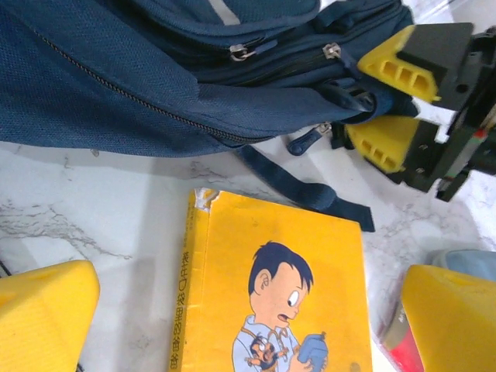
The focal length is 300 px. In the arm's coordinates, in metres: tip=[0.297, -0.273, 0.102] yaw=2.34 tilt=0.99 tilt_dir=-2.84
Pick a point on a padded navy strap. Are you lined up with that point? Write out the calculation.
Padded navy strap: pixel (314, 197)
Going straight down, the gripper lands at: (157, 281)
Offset right in the image ≈ 0.110 m
Offset up in the image ≈ 0.065 m
Image right, in the arm's axes = (cos(yaw), sin(yaw)) = (cos(2.34), sin(2.34)) = (-0.696, 0.718)
Image up, in the arm's axes = (-sin(yaw), cos(yaw)) = (-0.718, -0.696)
Move = offset right × image right + offset up × image up = 0.110 × (-0.696, 0.718) + 0.065 × (-0.718, -0.696) = (-0.123, 0.034) m
Target = tip + move = (0.297, -0.273) + (-0.123, 0.034) = (0.174, -0.239) m
Distance to move = √((-0.123)² + 0.034²) = 0.128 m
Lined up (within 0.02 m)? 0.128 ≥ 0.02, so no
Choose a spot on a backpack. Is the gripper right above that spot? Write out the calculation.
Backpack: pixel (149, 77)
Going straight down, the gripper lands at: (157, 281)
Offset right in the image ≈ -0.032 m
Offset up in the image ≈ 0.085 m
Image right, in the arm's axes = (cos(yaw), sin(yaw)) = (cos(2.34), sin(2.34)) = (-0.696, 0.718)
Image up, in the arm's axes = (-sin(yaw), cos(yaw)) = (-0.718, -0.696)
Move = offset right × image right + offset up × image up = -0.032 × (-0.696, 0.718) + 0.085 × (-0.718, -0.696) = (-0.039, -0.082) m
Target = tip + move = (0.297, -0.273) + (-0.039, -0.082) = (0.258, -0.355) m
Distance to move = √((-0.039)² + (-0.082)²) = 0.091 m
Lined up (within 0.02 m)? 0.091 ≥ 0.02, so no
